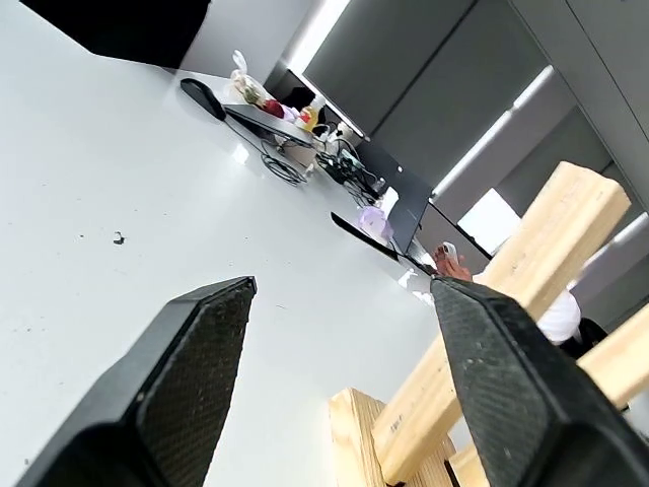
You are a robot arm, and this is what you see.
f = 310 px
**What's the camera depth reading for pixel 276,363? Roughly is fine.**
about 24cm

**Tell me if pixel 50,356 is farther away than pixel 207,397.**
yes

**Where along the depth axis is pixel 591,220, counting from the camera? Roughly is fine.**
about 15cm

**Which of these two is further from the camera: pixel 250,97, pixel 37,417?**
pixel 250,97

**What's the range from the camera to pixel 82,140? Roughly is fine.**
about 28cm

